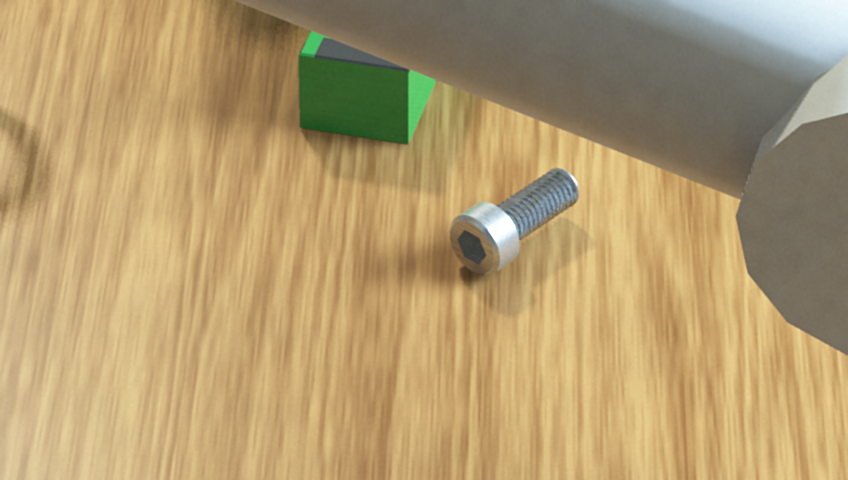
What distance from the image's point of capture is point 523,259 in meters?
1.35

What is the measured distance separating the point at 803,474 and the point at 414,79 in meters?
0.24

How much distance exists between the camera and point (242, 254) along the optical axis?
1.35 metres

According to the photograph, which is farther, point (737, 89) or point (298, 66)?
point (298, 66)

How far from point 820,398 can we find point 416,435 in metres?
0.14

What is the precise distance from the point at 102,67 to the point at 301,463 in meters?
0.25

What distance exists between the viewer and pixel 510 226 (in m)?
1.33

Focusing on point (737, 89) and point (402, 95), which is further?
point (402, 95)

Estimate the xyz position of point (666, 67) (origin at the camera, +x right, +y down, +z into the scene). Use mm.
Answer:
(65, -46, 980)

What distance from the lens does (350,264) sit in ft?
4.42

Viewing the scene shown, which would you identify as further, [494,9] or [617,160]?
[617,160]

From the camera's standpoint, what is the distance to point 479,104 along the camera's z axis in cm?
142.8

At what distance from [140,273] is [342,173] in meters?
0.10

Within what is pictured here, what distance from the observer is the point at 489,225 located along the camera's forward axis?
132.7cm

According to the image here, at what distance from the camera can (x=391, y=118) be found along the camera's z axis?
139.9 centimetres

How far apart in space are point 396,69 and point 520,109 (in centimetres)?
38.2

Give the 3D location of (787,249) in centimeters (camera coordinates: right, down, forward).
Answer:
(9.8, 0.3, 98.9)

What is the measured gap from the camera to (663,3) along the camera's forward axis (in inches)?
38.55

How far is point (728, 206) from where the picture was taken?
4.515 feet

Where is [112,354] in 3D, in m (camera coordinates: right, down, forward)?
(-0.111, 0.041, 1.304)

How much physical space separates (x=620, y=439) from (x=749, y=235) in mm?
288
